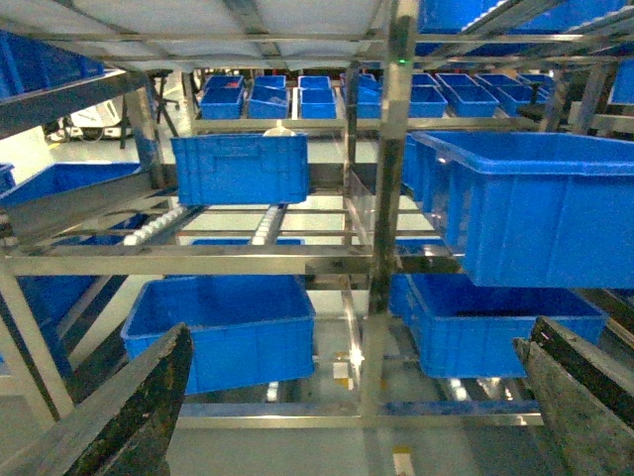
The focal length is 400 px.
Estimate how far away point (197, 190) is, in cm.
96.6
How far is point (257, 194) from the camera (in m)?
0.98
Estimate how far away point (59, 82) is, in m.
0.97
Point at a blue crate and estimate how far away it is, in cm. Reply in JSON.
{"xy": [223, 169], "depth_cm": 95.1}
